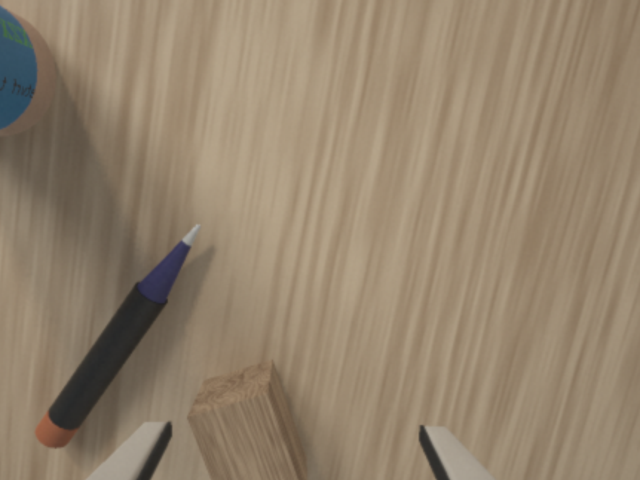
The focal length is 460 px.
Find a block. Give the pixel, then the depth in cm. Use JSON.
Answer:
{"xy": [250, 445], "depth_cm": 19.8}

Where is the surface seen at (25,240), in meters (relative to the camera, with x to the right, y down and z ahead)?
(-0.140, 0.000, 0.215)

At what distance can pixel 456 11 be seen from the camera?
206 millimetres

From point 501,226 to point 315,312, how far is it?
9.8 cm

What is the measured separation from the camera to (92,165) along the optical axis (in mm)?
210

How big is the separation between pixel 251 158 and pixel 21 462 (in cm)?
19.6

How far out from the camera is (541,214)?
0.731 feet

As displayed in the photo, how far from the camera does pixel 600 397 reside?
23.9 centimetres

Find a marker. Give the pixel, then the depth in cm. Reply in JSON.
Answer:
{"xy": [112, 348], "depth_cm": 20.7}

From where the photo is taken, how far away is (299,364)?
9.05 inches

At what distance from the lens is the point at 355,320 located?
227 mm

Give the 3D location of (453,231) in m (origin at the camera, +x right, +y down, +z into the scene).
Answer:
(0.063, -0.004, 0.222)

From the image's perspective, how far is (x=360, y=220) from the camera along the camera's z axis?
0.721 feet

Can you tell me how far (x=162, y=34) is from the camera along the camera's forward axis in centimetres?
20.3
